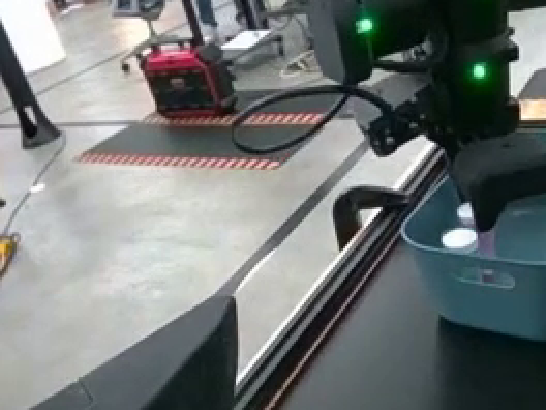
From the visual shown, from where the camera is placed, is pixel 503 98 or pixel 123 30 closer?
pixel 503 98

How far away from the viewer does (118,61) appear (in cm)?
522.3

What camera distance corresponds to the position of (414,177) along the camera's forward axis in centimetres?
72.2

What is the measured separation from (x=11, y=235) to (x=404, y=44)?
9.405 ft

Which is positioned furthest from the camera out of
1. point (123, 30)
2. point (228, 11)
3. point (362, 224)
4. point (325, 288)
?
point (123, 30)

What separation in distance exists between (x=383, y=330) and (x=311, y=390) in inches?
3.08

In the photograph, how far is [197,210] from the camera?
274.9cm

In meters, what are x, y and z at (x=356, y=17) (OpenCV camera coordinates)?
(0.050, -0.110, 0.391)

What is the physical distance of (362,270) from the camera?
604 mm

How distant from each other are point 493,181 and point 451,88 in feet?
0.243

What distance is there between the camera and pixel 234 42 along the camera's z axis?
4.138 meters

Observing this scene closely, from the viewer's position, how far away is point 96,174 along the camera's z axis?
134.89 inches

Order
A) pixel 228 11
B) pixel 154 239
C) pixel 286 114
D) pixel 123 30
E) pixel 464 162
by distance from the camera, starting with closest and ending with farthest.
pixel 464 162, pixel 154 239, pixel 286 114, pixel 228 11, pixel 123 30

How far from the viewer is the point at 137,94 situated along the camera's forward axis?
4.485m

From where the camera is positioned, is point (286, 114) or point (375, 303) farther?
point (286, 114)

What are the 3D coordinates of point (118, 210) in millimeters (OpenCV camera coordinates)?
(-655, 22, 2962)

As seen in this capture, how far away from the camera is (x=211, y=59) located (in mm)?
3593

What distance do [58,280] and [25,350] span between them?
1.329 ft

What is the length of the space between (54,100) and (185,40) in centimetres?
137.9

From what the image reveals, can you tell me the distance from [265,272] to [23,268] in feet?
3.546

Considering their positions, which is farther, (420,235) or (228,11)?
(228,11)

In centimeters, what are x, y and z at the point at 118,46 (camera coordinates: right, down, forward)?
(-116.9, -121.7, 528.7)

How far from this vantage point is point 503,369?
0.450 meters
